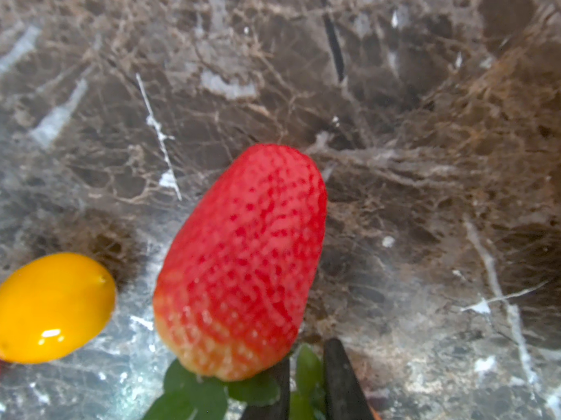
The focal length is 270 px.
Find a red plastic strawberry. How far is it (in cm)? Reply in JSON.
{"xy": [235, 278], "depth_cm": 6.3}
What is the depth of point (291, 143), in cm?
8.4
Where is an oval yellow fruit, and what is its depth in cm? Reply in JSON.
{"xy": [48, 309], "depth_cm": 7.2}
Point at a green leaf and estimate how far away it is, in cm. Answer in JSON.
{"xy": [257, 390], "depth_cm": 7.0}
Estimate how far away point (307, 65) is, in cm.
7.8
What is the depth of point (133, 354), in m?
0.101
